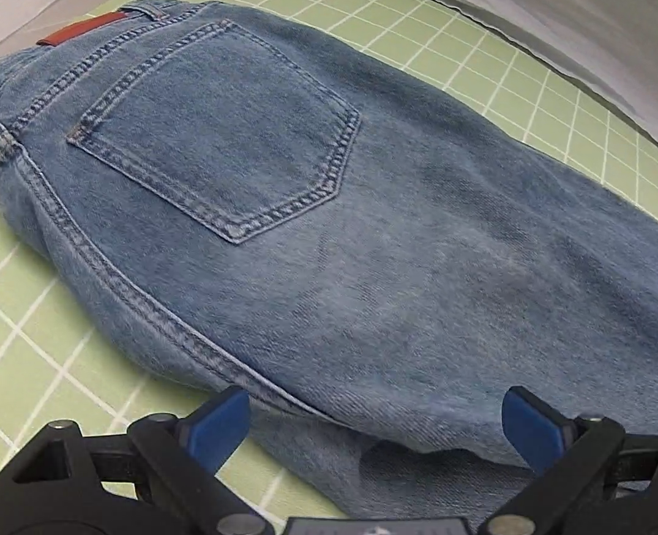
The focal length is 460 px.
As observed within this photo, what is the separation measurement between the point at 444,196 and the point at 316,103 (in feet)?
0.306

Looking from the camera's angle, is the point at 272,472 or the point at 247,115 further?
the point at 247,115

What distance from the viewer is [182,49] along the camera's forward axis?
0.247 meters

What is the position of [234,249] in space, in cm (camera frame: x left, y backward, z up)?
(4.3, -20.7, 0.8)

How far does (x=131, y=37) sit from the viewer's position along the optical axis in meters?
0.245

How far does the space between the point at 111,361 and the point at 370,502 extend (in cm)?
13.5

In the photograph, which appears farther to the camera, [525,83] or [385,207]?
[525,83]

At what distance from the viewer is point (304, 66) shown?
27.3cm

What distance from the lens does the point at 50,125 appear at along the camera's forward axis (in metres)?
0.209

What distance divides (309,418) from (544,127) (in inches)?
12.30

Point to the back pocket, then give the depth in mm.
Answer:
[230,128], 241 mm

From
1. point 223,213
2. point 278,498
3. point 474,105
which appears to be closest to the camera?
point 278,498

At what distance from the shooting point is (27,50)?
23.2cm

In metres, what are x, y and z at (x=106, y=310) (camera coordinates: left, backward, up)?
(0.099, -0.186, -0.018)

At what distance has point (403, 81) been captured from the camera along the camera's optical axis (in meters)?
0.279

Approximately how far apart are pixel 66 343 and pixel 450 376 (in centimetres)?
18.7

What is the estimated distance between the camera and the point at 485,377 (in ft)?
0.645

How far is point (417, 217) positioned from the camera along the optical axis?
0.233 metres
